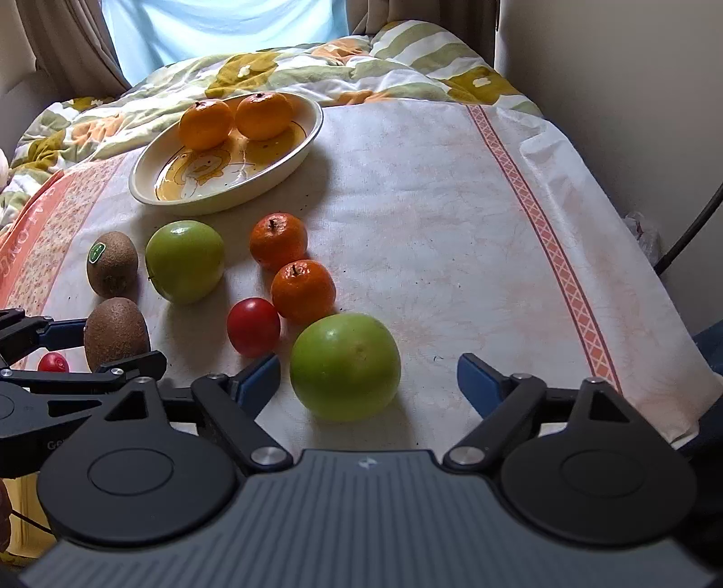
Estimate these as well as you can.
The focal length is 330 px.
So how far away from us is the spot at (96,268) in this picture? About 0.192 metres.
Depth to the spot at (316,215), please. About 0.254 metres.
Measure how far the spot at (96,268) and the spot at (269,205) are from each other. About 0.152 metres.
